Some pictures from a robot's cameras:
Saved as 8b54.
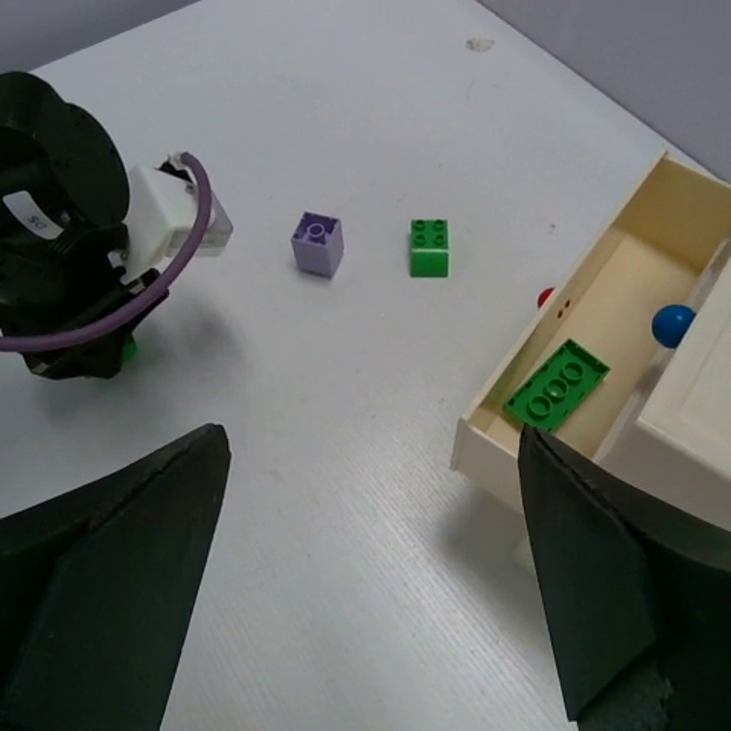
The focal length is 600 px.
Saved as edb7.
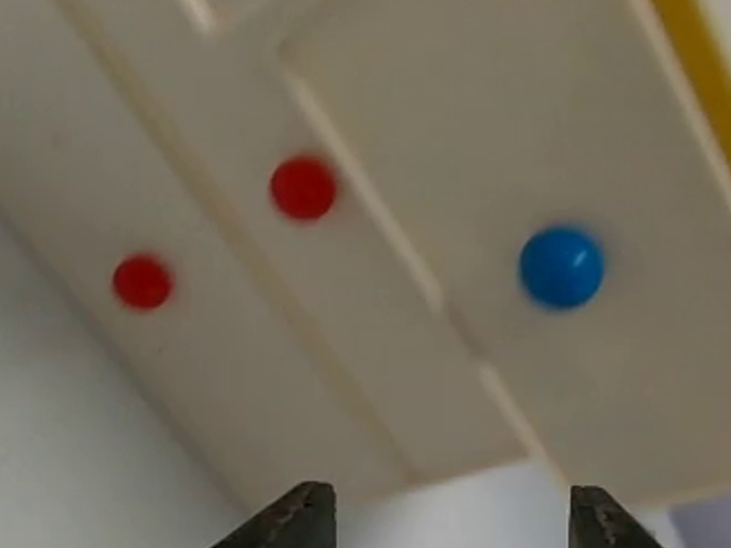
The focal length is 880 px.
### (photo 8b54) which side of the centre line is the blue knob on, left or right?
Right.

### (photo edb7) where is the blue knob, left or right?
Right.

